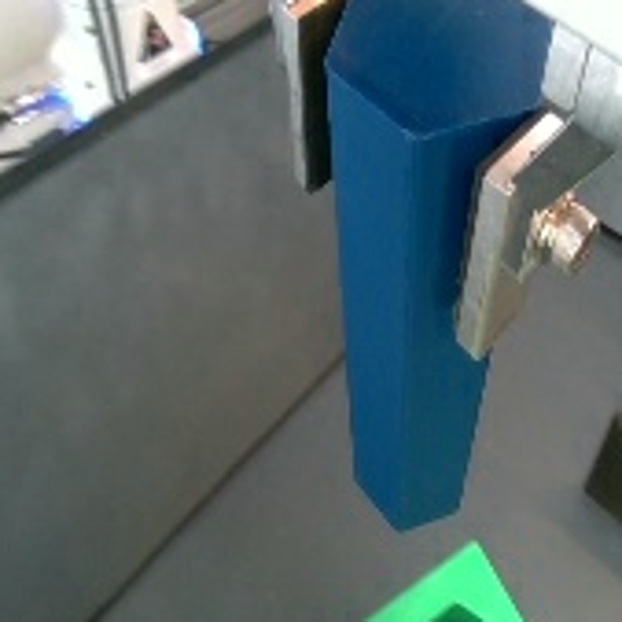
Comparing pixel (281,384) with pixel (318,112), the nearer to the camera is pixel (318,112).
The straight-line distance between pixel (355,126) and pixel (281,384) is 36.0 cm.
Between pixel (307,406) and pixel (414,16), the one closer to the camera is pixel (414,16).
The z-distance from the camera to pixel (193,252) is 45.3 cm.
